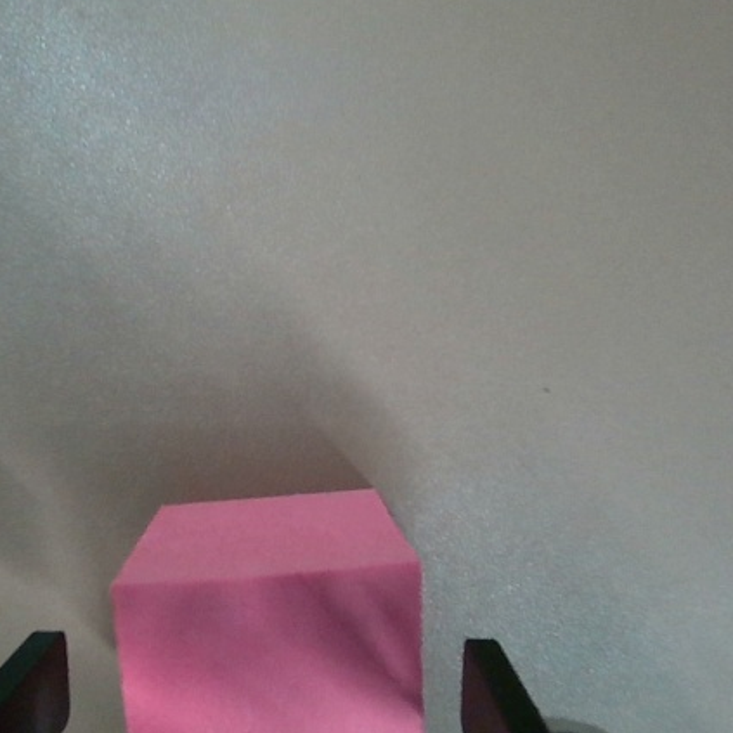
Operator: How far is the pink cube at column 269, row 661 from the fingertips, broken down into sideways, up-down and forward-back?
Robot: 0.1 inches to the right, then 0.7 inches up, then 1.3 inches back.
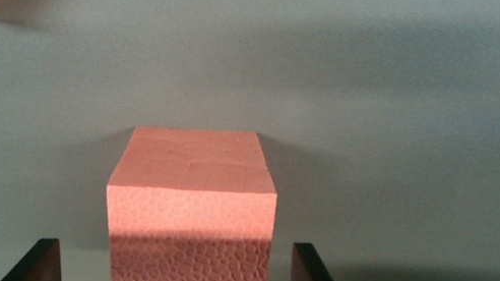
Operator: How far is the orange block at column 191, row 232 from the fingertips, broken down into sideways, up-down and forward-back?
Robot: 0.3 inches to the right, then 0.9 inches up, then 0.9 inches back.
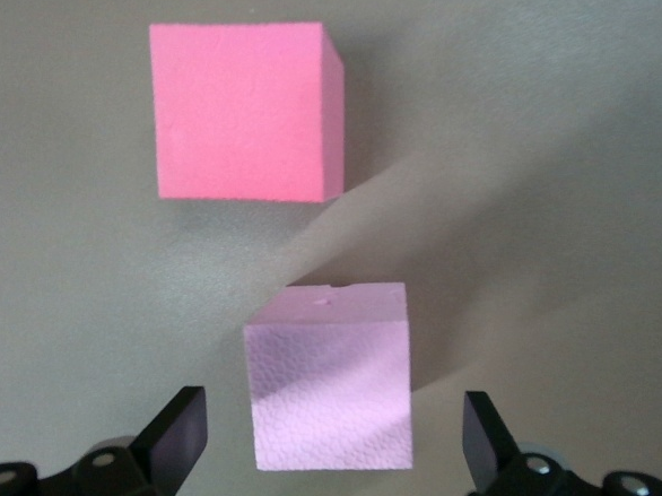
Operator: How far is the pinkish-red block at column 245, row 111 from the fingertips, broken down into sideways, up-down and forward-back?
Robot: 1.2 inches to the left, then 4.3 inches up, then 0.2 inches back.
